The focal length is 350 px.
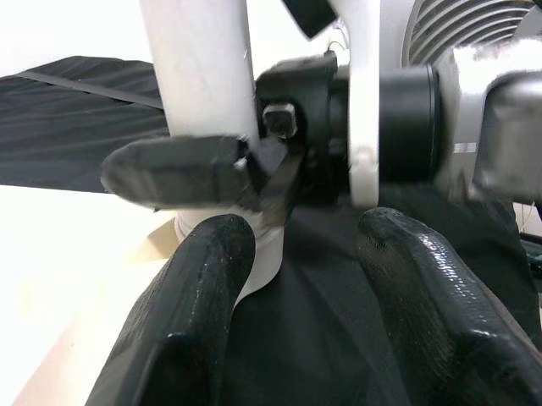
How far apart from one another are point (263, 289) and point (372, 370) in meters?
0.065

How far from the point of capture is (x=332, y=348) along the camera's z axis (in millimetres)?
158

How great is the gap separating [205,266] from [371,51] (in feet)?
0.260

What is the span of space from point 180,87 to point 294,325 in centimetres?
11.9

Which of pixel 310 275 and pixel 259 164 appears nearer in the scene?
pixel 259 164

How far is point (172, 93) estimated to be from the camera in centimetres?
11.4

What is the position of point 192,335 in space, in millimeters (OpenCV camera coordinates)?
(-13, 21, 56)

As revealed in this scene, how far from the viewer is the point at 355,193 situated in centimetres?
11.6

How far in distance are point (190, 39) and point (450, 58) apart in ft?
0.261

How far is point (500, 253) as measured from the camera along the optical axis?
22.1 centimetres

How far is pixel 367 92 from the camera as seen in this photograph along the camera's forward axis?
0.102 metres

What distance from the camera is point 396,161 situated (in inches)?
4.60

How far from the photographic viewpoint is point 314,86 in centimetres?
11.1

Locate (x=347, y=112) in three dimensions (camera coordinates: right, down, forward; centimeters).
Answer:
(2.3, -2.9, 11.0)

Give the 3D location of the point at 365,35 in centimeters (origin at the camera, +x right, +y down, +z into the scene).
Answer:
(2.6, -4.9, 10.0)

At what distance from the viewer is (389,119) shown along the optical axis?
0.110m

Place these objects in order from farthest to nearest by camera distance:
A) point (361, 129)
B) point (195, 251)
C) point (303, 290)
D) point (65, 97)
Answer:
point (65, 97)
point (303, 290)
point (361, 129)
point (195, 251)

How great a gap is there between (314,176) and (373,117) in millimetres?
29

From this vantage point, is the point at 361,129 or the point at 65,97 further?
the point at 65,97

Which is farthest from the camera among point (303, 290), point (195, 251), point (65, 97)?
point (65, 97)

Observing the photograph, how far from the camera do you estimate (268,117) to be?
0.115m

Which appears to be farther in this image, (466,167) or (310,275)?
(310,275)
